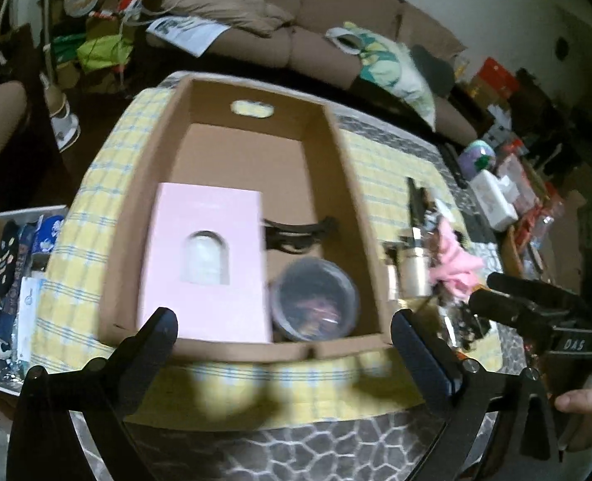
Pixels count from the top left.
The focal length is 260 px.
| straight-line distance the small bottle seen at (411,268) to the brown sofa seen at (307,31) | 52 inches |
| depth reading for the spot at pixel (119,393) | 2 inches |
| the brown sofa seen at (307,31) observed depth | 40 inches |
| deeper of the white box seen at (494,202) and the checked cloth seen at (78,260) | the white box |
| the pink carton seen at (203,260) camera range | 9 inches |
